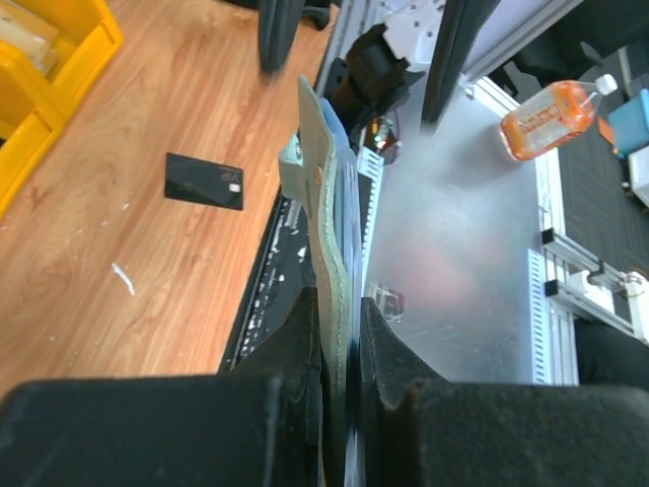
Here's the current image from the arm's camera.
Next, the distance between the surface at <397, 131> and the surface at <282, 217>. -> Around 27.7 centimeters.
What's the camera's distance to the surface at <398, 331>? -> Around 55.0 centimeters.
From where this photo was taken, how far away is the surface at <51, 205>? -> Around 39.4 centimeters.
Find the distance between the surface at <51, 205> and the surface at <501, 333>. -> Around 60.1 centimeters.
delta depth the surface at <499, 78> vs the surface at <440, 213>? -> Around 167.7 centimeters.
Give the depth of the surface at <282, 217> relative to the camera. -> Around 51.9 centimeters.
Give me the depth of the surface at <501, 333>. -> Around 65.7 centimeters.
